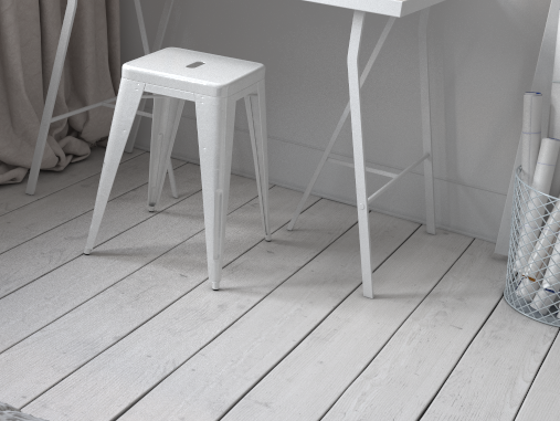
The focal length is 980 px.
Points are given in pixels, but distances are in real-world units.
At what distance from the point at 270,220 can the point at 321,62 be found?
547 millimetres

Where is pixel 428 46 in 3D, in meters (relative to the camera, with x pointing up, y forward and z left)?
(0.49, 3.03, -0.44)

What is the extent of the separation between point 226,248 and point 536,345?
35.0 inches

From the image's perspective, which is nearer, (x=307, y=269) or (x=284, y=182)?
(x=307, y=269)

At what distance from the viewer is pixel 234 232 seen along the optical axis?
9.64 ft

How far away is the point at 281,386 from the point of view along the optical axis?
2.15 m

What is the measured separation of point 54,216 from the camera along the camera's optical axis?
290cm

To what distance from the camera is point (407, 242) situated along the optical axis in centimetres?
302

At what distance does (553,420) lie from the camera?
216 centimetres

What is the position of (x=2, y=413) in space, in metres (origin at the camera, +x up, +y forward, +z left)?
(-0.20, 0.95, 0.28)

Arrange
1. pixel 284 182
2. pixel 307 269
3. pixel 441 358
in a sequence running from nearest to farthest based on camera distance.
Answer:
pixel 441 358, pixel 307 269, pixel 284 182

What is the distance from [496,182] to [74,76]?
1.42 metres

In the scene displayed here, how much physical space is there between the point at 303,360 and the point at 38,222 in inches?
39.5

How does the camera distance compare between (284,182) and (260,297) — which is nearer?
(260,297)

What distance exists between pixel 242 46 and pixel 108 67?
0.46 meters

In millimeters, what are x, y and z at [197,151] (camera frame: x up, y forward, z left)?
(208, 3483, 295)

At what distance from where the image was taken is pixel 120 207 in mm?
3024

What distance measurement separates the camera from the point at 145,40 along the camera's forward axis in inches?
119

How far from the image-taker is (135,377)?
2108mm

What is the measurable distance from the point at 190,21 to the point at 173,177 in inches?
22.7

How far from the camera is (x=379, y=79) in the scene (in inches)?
123

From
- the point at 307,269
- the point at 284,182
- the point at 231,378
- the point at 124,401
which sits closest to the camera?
the point at 124,401

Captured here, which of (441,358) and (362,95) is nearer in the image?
(441,358)
